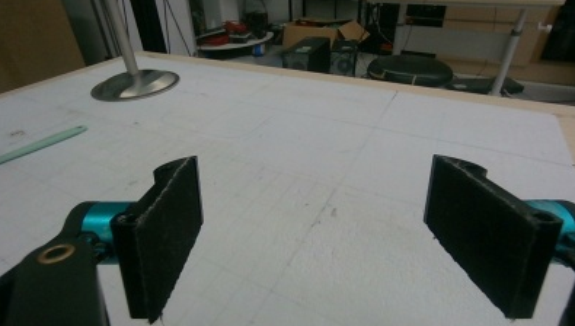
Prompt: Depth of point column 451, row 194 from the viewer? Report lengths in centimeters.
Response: Approximately 9.2 centimeters.

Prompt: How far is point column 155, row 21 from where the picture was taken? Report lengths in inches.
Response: 56.2 inches, roughly.

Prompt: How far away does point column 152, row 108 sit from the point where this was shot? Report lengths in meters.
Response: Depth: 0.464 meters.

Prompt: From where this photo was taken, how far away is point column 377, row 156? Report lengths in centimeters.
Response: It's 33.7 centimeters away.

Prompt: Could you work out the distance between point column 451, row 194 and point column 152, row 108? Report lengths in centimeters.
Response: It comes to 45.6 centimeters.

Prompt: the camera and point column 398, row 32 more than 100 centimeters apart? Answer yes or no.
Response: yes

